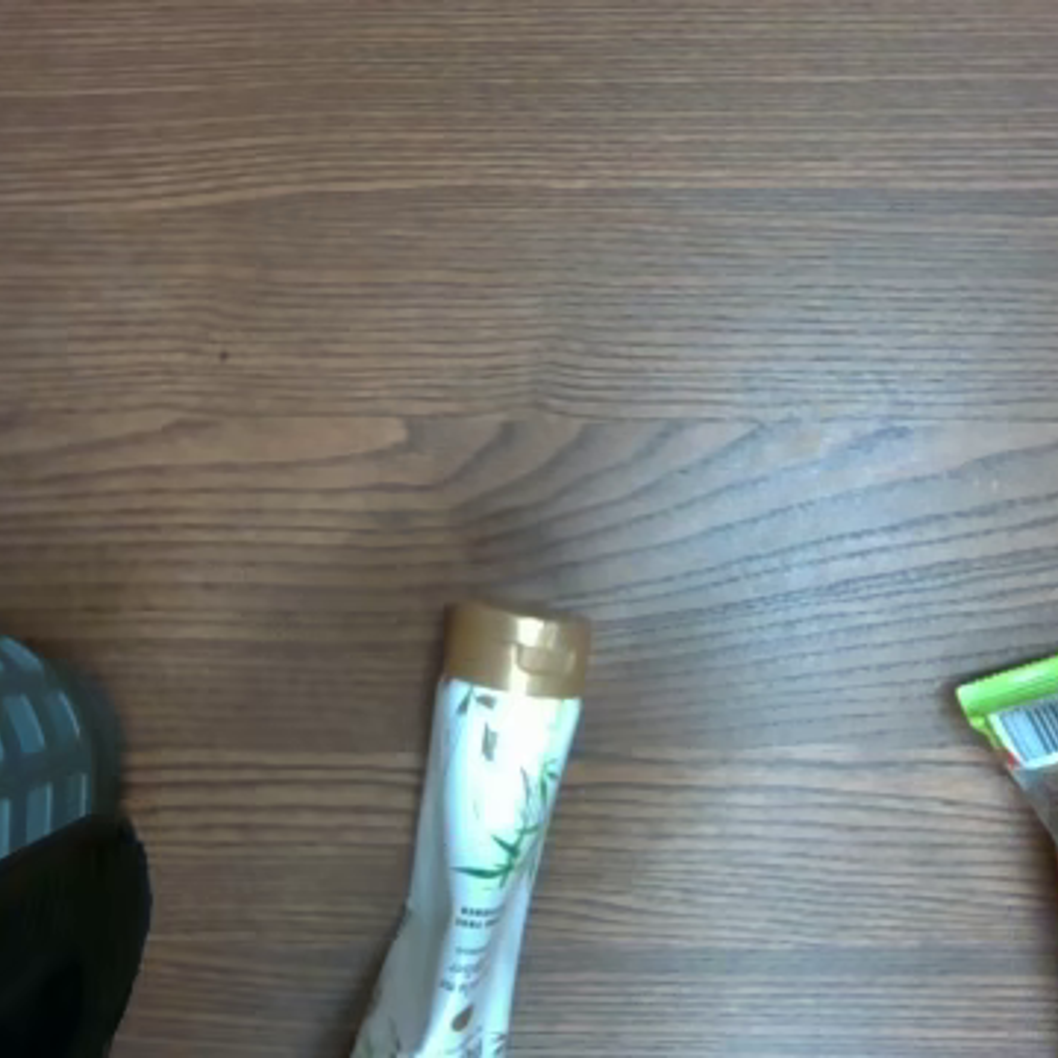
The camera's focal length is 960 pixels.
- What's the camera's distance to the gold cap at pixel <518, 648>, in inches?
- 11.9 in
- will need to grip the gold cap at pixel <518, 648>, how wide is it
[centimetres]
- 2.5 cm
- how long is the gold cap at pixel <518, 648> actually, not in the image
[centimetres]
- 4.5 cm
